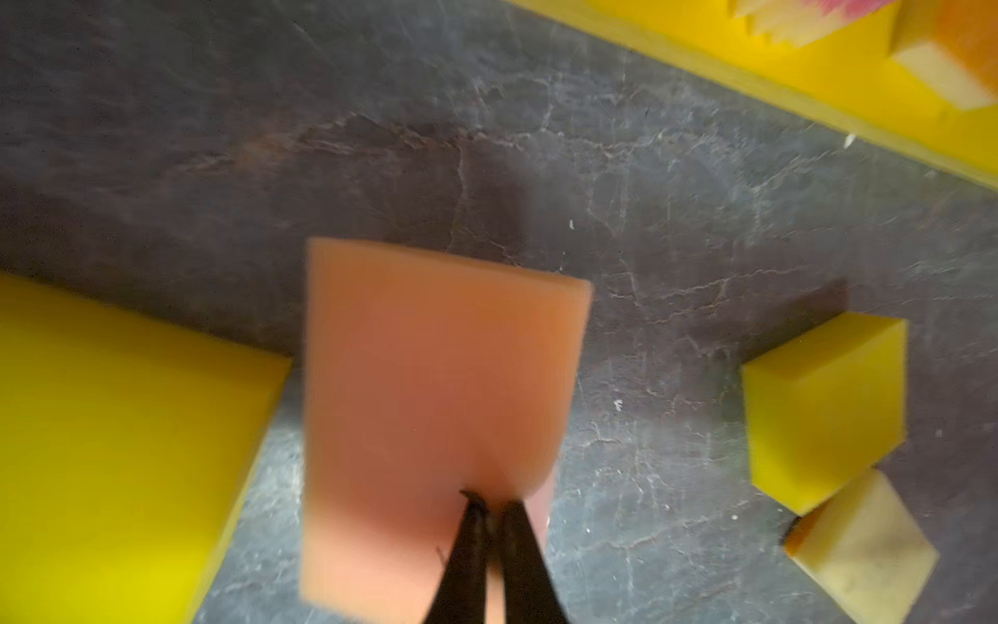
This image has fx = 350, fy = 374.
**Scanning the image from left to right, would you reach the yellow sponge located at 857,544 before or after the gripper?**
after

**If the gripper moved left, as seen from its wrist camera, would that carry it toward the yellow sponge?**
no

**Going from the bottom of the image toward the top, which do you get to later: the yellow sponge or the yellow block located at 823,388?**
the yellow block

